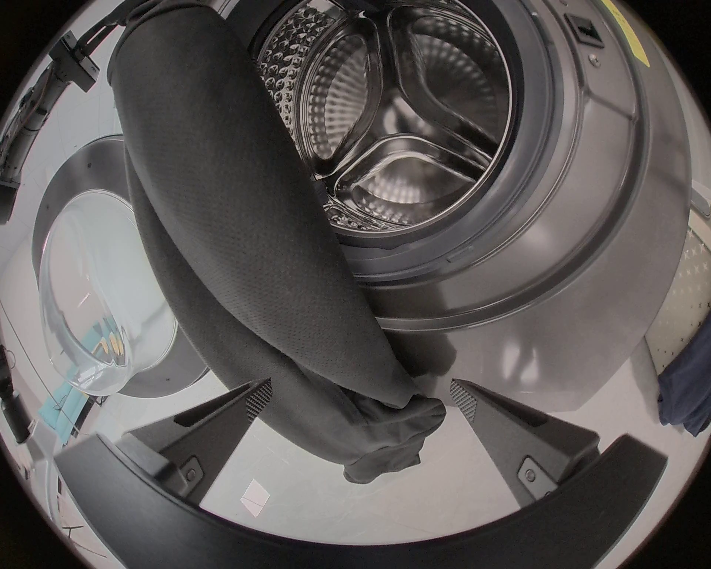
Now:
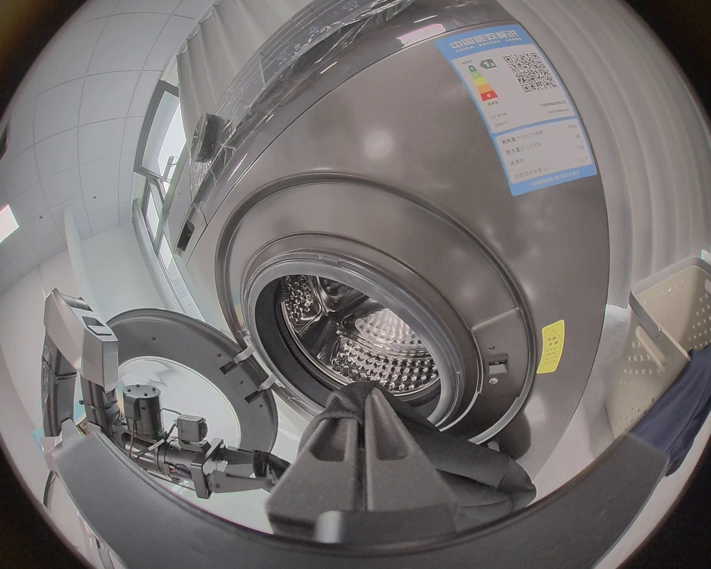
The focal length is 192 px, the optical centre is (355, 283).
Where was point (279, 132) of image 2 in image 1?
out of view
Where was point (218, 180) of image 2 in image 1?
out of view
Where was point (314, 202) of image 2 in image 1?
out of view
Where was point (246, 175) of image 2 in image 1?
out of view
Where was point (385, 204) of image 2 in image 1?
out of view
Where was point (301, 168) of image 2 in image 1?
out of view
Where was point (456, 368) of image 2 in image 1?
moved
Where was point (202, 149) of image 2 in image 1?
out of view
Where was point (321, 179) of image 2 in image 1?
out of view
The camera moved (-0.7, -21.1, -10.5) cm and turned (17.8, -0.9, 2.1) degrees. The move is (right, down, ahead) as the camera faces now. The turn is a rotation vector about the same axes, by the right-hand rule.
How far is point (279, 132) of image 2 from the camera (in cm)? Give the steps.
Match in image 1: out of view, so can't triangulate
Estimated depth: about 12.4 cm
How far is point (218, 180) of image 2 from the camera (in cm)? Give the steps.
Match in image 1: out of view, so can't triangulate
Estimated depth: about 17.3 cm
